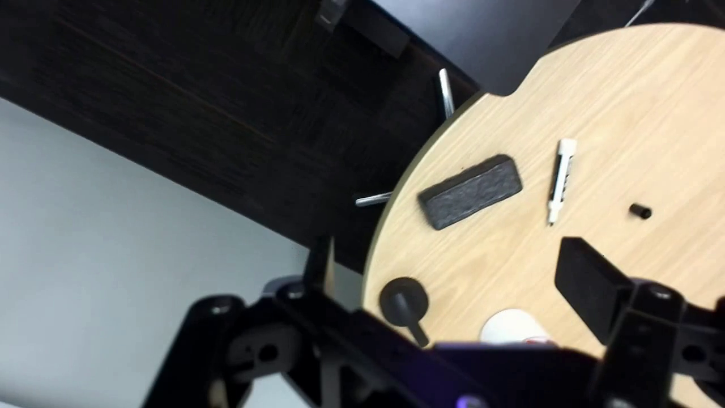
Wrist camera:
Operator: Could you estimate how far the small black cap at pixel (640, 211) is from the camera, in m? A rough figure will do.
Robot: 0.58 m
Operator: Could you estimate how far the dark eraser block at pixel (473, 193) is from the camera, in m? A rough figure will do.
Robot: 0.52 m
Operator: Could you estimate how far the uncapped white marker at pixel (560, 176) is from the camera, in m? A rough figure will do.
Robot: 0.54 m
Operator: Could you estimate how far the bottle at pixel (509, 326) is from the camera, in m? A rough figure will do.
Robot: 0.59 m
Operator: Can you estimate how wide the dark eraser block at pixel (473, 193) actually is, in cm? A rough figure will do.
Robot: 5 cm
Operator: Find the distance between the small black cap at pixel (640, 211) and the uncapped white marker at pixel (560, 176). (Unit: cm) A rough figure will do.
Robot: 14 cm
